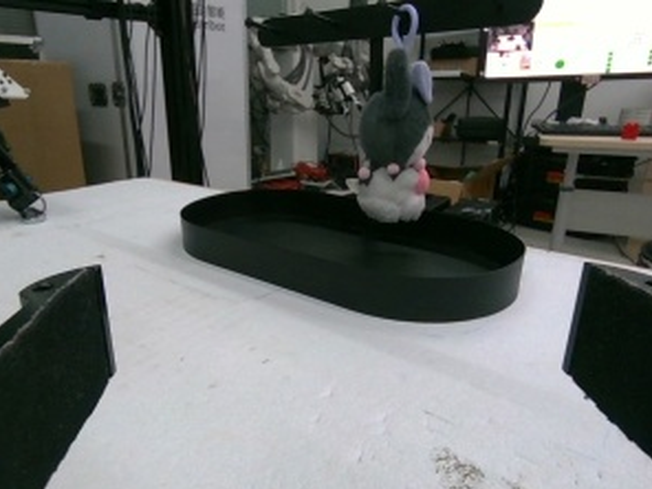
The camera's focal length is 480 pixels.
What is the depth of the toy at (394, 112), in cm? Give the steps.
Physical size ≈ 4.8 cm
Opposite edges: (365, 112), (431, 114)
Size in the image = √((431 − 365)² + (114 − 112)²) = 66 px
Distance from the camera = focal length × physical size / size in the image = 480 × 4.8 / 66 = 34.9 cm
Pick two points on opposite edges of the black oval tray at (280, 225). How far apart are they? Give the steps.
Physical size ≈ 25.0 cm
Opposite edges: (184, 223), (517, 284)
Size in the image = √((517 − 184)² + (284 − 223)²) = 339 px
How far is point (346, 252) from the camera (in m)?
0.410
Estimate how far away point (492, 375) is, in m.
0.233
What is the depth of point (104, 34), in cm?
201.5
